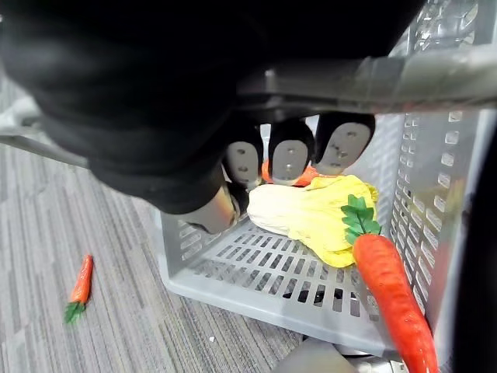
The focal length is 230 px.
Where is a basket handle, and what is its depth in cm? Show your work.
Pixel: (373, 78)
Opposite edges: (366, 58), (369, 113)
Size in the image = sqrt((369 - 366)^2 + (113 - 58)^2) = 55 px
Physical size ≈ 1.3 cm
Depth = focal length * physical size / size in the image = 230 * 1.3 / 55 = 5.4 cm
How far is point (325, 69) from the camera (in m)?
0.058
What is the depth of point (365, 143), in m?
0.088
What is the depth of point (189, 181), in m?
0.070
